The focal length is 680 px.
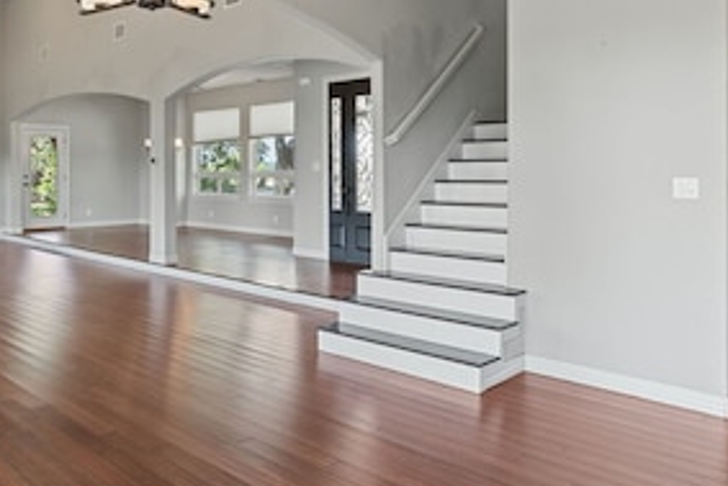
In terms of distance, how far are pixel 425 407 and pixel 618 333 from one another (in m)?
1.32

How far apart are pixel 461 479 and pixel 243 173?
29.9ft

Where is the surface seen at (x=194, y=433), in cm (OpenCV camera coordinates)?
(-88, 94, 344)

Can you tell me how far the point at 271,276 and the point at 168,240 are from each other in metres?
1.68

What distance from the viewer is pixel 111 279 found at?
747cm

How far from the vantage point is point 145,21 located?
8.35 m

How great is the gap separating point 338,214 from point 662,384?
16.5ft

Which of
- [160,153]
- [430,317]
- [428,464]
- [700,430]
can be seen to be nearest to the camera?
[428,464]

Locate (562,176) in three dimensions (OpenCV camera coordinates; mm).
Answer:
(1193, -462, 4714)

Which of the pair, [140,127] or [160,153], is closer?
[160,153]

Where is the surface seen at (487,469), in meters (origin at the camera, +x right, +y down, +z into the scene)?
(0.49, 0.98, 3.35)

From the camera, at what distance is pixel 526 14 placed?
4.75 metres

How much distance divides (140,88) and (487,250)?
534 centimetres

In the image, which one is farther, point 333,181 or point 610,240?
point 333,181

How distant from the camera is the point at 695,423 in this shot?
4.17m

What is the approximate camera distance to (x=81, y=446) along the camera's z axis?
3171mm

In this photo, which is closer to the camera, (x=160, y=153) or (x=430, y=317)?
(x=430, y=317)

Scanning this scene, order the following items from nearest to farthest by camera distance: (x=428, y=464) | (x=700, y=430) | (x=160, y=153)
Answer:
(x=428, y=464) < (x=700, y=430) < (x=160, y=153)

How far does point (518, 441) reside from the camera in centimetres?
372

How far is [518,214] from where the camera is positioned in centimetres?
492

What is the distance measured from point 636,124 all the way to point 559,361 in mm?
1544

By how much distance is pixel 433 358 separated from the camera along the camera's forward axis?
4490 mm

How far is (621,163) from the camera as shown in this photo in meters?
4.48
